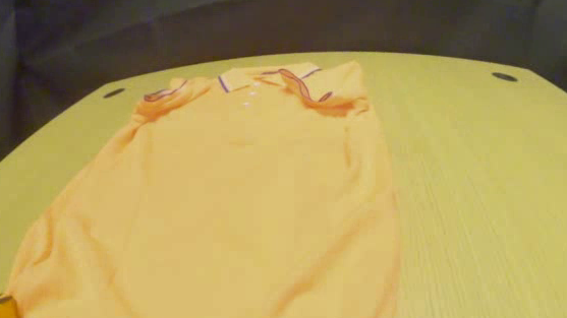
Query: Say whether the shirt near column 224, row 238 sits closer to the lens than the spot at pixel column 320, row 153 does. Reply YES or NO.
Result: YES
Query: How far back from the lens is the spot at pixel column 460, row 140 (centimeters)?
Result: 31.5 centimeters
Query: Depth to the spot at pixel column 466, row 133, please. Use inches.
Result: 13.0 inches
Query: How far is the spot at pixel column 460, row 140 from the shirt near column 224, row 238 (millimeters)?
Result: 266 millimeters
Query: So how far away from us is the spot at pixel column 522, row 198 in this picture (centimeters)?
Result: 22.3 centimeters
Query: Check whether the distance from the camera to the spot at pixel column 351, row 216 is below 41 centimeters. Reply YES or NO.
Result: YES
